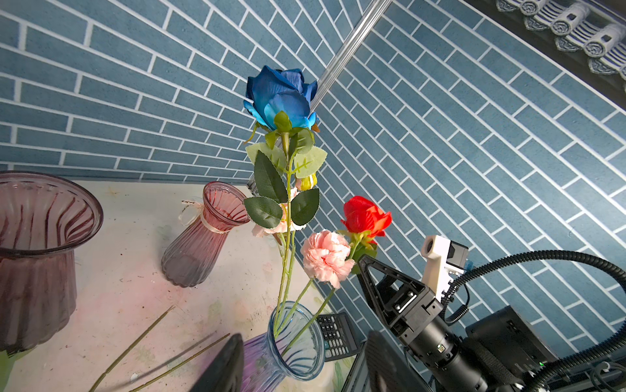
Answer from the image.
**Question:** If a line-scan sensor read this frame column by column starting from the right edge, which would it capture first, the calculator or the vase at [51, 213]?
**Answer:** the calculator

**Question:** Cropping in from just one edge, from which edge, top or bottom, would the calculator survive longer than the vase?
**Answer:** top

**Question:** Using column numbers that increase to the right, is the column of the vase the bigger number compared with the calculator?
**Answer:** no

**Question:** Does `assert z(the calculator) <= z(the pink bloom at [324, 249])` pass, with z the distance along the camera's optical axis?
**Answer:** no

